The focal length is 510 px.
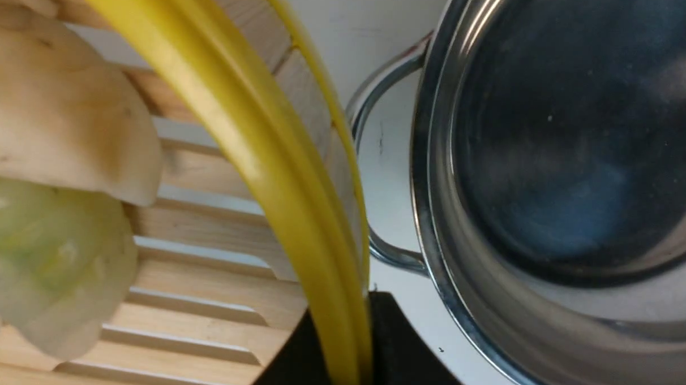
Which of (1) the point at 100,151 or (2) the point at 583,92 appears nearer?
(1) the point at 100,151

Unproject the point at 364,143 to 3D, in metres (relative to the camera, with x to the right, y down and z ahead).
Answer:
(0.011, -0.026, 0.274)

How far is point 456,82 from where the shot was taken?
0.652 ft

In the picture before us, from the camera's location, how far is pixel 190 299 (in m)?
0.122

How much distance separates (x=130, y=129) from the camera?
9.8 centimetres

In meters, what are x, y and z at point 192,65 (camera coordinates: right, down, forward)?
(-0.018, -0.015, 0.062)

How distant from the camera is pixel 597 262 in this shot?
280mm

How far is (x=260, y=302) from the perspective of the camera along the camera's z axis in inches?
4.80

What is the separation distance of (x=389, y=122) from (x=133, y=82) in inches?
7.23

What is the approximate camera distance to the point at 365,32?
0.262 m

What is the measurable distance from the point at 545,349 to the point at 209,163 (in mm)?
204

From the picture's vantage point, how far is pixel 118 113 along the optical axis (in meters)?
0.096

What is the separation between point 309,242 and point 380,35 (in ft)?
0.697

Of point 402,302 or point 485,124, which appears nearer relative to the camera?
point 485,124

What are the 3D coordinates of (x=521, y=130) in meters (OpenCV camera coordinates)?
(0.089, -0.031, 0.257)

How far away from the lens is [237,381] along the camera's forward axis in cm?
13.2

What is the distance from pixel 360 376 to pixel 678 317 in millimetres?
254

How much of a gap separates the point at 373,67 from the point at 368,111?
0.074 ft

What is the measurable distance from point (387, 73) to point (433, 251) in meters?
0.101

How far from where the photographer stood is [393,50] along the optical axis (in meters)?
0.265

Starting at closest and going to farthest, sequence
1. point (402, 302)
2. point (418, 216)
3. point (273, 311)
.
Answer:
1. point (273, 311)
2. point (418, 216)
3. point (402, 302)

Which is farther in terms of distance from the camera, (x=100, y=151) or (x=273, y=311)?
(x=273, y=311)

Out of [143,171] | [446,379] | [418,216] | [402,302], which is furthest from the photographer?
[402,302]
